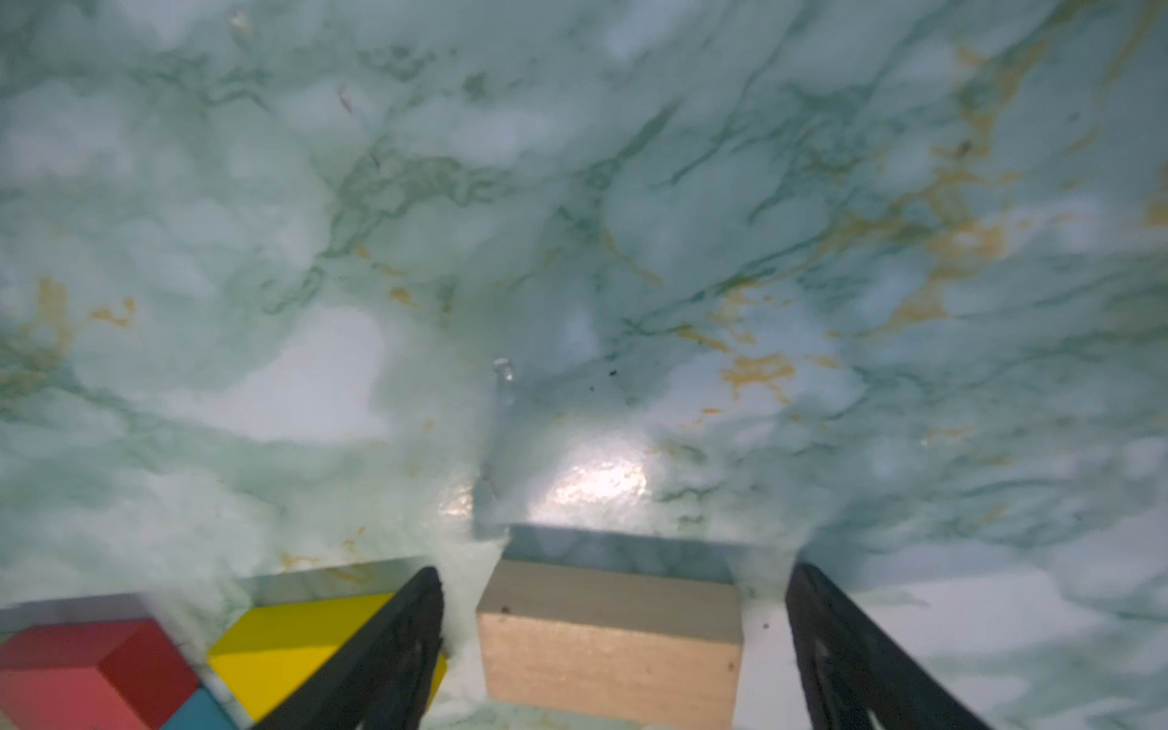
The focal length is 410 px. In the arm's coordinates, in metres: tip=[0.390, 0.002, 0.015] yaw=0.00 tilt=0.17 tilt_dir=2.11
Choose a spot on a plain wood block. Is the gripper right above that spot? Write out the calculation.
Plain wood block: at (609, 639)
Where the gripper would land: (608, 590)
Error right in the picture ≈ 0.001 m
Error up in the picture ≈ -0.005 m
Picture right, in the arm's axes = (cos(yaw), sin(yaw)) = (cos(0.00), sin(0.00)) = (1.000, 0.000)
Picture up, in the arm's axes = (-sin(yaw), cos(yaw)) = (0.000, 1.000)
Move = error right · picture right + error up · picture up = 0.001 · (1.000, 0.000) + (-0.005) · (0.000, 1.000) = (0.001, -0.005) m
Target = tip + move = (0.390, 0.002) + (0.001, -0.005) = (0.391, -0.003) m
Length of the move = √(0.001² + (-0.005)²) = 0.005 m
Lined up (within 0.02 m)? 0.005 < 0.02, so yes
